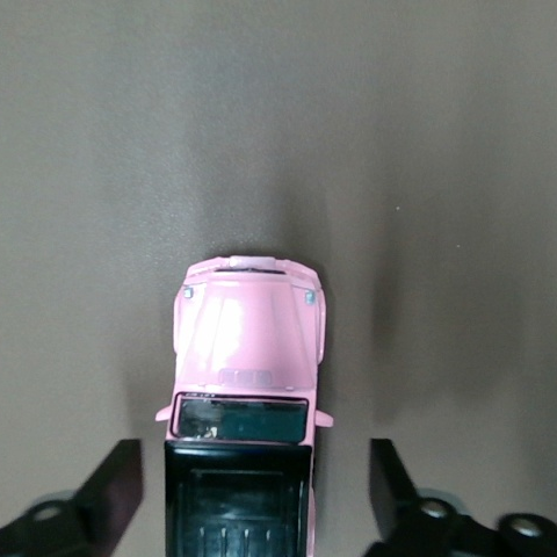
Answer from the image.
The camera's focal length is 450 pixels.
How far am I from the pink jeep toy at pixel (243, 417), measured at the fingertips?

0.042 metres

